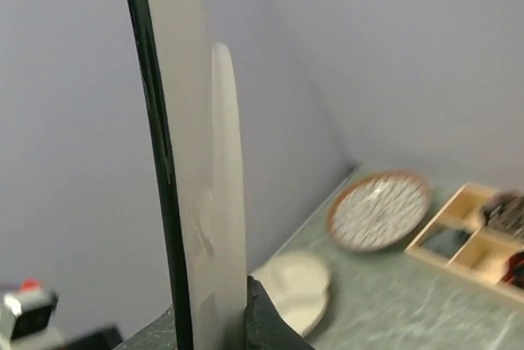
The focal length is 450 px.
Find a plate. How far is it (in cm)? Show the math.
Location: (378, 210)
Opposite edges: (331, 234), (428, 186)
Span in pixels = √((428 − 331)² + (234 − 186)²) = 108 px
Real span ≈ 20.3 cm
Depth = focal length × real span ÷ span in pixels = 450 × 20.3 ÷ 108 = 84.6 cm
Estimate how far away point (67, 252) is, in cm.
79.1
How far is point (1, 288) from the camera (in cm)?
74.9
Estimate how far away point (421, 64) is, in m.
0.697
